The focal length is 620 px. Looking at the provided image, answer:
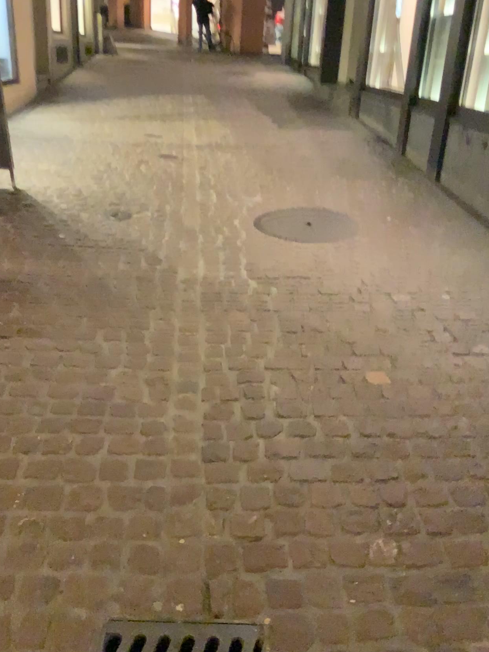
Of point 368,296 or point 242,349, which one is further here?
point 368,296

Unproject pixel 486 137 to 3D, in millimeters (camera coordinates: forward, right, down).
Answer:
(4396, 1698, -1326)

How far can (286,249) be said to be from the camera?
3673 millimetres

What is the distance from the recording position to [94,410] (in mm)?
2146

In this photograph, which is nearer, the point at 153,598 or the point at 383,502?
the point at 153,598

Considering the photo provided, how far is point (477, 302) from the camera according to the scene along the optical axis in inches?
121

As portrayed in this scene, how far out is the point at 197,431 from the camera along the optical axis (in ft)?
6.88

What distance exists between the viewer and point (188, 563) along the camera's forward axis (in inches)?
63.6

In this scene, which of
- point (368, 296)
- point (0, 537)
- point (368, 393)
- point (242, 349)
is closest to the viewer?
point (0, 537)

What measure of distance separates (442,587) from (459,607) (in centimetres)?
6

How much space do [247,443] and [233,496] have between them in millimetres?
246

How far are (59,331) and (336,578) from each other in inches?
62.2

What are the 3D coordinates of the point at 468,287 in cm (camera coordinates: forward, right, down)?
(324, 116, -20)

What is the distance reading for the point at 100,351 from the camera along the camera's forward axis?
2.50m

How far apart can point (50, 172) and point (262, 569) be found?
394 cm

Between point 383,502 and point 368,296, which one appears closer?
point 383,502

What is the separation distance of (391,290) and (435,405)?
40.7 inches

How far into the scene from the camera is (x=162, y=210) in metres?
4.22

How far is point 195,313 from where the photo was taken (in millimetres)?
2869

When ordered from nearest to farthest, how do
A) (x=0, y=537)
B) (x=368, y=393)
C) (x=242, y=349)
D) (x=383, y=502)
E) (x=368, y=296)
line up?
(x=0, y=537) < (x=383, y=502) < (x=368, y=393) < (x=242, y=349) < (x=368, y=296)

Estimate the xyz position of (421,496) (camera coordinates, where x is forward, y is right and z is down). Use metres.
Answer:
(1.83, 0.52, 0.50)

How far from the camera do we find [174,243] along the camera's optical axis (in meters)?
3.69

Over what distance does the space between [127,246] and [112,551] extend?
225cm
